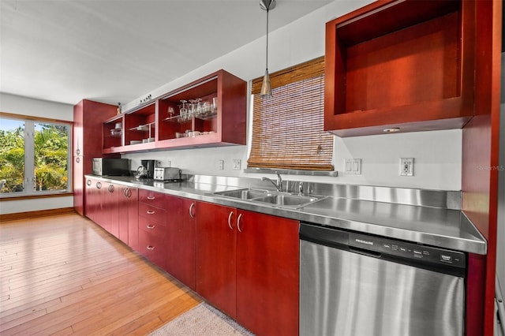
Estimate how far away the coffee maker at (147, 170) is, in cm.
348.8
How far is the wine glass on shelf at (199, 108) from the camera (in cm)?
263.5
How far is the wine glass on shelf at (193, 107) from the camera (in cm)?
269.3
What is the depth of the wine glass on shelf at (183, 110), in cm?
285.0
